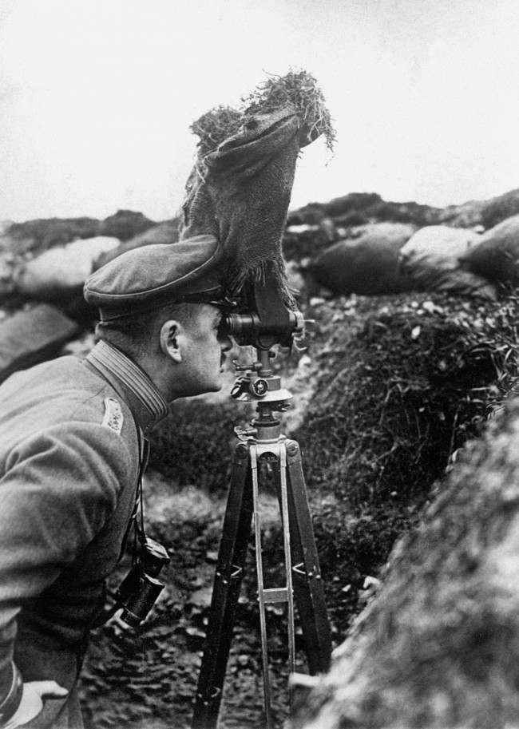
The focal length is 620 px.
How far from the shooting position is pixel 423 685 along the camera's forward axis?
2.12 feet

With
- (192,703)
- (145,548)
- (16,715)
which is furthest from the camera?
(192,703)

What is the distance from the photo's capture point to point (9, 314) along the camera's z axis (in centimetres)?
328

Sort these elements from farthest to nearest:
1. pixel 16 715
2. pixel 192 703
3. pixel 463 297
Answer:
pixel 463 297 > pixel 192 703 > pixel 16 715

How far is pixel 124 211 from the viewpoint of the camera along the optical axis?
3096 millimetres

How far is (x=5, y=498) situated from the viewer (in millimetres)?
1254

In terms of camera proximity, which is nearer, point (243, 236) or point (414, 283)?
point (243, 236)

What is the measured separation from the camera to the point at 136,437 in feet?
5.35

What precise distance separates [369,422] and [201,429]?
88 centimetres

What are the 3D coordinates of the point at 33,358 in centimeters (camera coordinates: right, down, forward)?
(-121, -3, 331)

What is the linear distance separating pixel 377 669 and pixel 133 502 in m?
1.01

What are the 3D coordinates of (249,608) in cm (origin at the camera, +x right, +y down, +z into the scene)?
(-4, 109, 275)

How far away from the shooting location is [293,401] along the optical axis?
319 cm

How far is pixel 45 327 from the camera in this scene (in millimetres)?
3320

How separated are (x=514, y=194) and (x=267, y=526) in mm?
1943

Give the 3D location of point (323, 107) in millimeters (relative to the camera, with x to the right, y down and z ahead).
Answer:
(195, -780, 1875)

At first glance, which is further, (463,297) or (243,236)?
(463,297)

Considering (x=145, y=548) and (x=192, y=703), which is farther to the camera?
(x=192, y=703)

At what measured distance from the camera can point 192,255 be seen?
177cm

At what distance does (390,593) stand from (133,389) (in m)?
0.99

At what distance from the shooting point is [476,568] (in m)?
0.73

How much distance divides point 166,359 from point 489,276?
183 cm

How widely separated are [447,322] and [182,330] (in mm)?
1625
